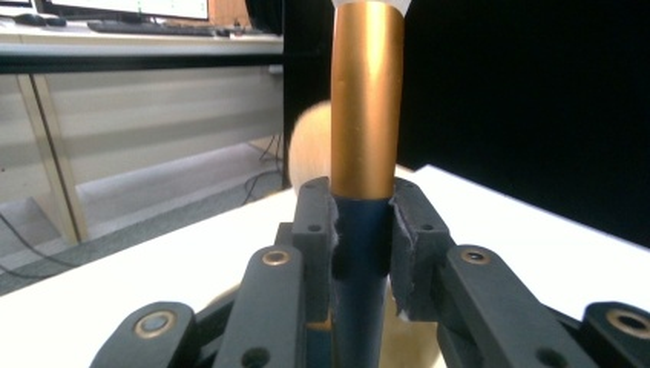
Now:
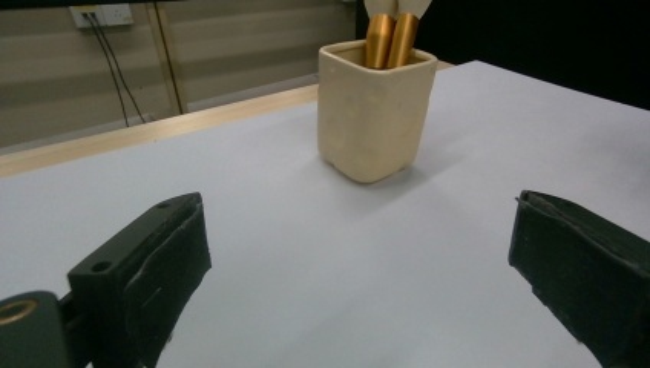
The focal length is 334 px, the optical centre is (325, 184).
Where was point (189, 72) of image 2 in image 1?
[78, 150]
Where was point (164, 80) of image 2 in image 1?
[42, 159]
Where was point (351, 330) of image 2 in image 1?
out of view
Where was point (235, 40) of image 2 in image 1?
[143, 111]
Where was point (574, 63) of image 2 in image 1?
[513, 154]
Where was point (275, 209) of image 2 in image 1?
out of view
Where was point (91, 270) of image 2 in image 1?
on the gripper
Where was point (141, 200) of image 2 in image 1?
out of view
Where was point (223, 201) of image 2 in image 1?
out of view
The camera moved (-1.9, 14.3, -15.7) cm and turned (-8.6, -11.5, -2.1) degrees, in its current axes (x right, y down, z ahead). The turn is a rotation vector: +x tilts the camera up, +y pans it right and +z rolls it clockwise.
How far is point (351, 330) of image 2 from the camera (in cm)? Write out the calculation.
In image 1: out of view, so can't triangulate
Depth ≈ 19.7 cm
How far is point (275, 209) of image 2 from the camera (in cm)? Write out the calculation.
In image 1: out of view, so can't triangulate
Depth ≈ 28.1 cm
